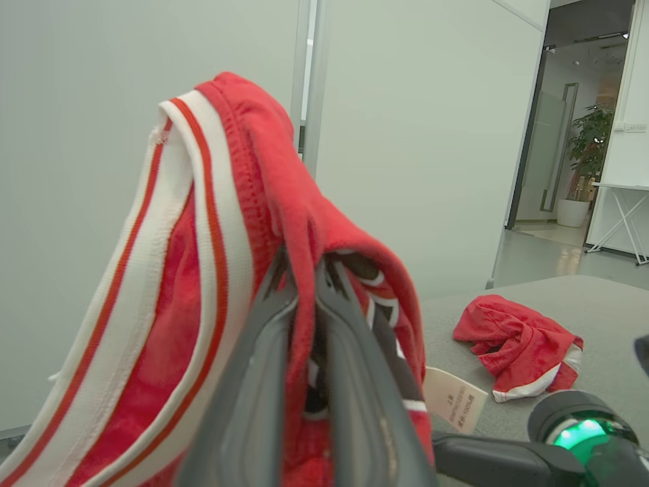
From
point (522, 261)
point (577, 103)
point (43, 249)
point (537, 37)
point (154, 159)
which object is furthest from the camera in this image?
point (577, 103)

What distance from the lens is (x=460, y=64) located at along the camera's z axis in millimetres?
1040

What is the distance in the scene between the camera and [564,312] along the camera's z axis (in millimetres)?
791

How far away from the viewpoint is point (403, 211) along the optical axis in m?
1.07

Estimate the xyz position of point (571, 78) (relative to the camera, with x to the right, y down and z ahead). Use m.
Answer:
(3.101, -2.076, 4.214)

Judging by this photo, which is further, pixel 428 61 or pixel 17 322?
pixel 428 61

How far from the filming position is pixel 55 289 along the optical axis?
59.0 cm

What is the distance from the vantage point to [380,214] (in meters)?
1.02

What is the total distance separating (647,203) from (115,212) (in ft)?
14.28

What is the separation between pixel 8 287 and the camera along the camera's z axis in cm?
54.5

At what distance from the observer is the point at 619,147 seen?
3361 millimetres

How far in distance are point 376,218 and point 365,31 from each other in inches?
19.91

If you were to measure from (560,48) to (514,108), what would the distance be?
390.1cm

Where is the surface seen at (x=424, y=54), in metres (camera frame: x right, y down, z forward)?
(0.289, -0.546, 0.954)

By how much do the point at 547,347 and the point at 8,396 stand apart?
3.136 ft

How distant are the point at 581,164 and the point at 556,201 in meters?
0.57

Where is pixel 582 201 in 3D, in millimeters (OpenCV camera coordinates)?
(3348, -552, 4468)

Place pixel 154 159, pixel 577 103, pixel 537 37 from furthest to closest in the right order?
pixel 577 103 → pixel 537 37 → pixel 154 159

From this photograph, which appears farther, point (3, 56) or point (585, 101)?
point (585, 101)

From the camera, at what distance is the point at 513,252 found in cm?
321.9

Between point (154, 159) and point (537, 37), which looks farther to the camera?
point (537, 37)

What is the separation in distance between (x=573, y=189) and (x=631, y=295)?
4.41m

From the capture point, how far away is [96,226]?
1.984ft
